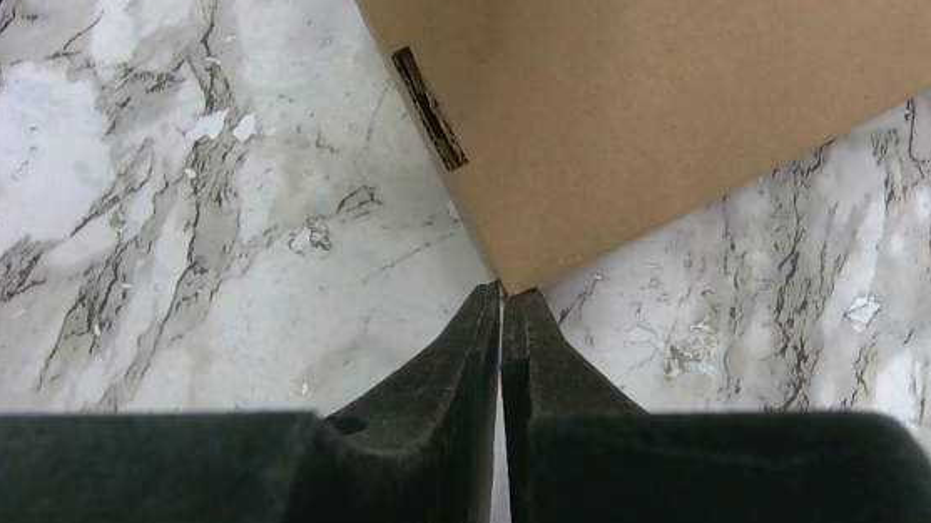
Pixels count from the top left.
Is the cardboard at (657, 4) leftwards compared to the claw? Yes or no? No
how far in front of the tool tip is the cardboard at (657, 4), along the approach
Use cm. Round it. 5 cm
